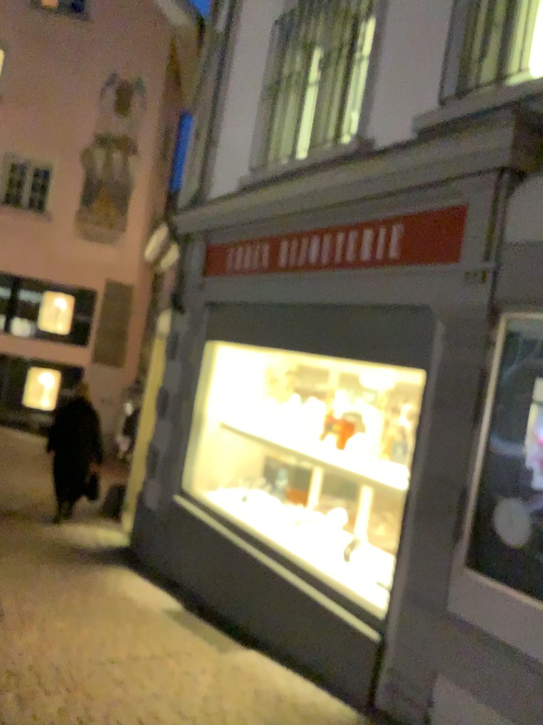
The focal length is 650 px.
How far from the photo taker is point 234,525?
16.0 ft

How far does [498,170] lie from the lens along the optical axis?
284 cm

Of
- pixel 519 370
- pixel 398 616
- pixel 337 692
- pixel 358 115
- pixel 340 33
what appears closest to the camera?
pixel 519 370

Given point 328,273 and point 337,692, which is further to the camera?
point 328,273

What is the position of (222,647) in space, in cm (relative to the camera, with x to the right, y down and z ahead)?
(-29, 167, 387)

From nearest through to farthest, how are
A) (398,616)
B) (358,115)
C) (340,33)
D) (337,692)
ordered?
(398,616) → (337,692) → (358,115) → (340,33)

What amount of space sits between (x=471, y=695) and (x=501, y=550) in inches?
23.8

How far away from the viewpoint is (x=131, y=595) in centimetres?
468

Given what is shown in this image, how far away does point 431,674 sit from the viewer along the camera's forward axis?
2.90 metres

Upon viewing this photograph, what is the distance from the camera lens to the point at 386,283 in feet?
11.7

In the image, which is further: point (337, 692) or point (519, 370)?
point (337, 692)

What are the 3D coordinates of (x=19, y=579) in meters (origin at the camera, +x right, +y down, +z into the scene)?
(-1.72, 1.48, 4.49)

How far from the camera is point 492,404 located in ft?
9.42

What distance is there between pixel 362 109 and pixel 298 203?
26.4 inches

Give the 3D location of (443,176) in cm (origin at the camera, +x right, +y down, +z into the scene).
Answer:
(83, -89, 313)

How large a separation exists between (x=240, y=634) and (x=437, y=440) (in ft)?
6.55

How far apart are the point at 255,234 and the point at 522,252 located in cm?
246

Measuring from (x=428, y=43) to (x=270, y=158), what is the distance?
54.9 inches

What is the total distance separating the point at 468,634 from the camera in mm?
2765

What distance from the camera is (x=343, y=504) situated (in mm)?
4559

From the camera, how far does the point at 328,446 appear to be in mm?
4900

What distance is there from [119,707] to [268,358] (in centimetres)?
243

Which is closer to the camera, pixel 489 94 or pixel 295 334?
pixel 489 94
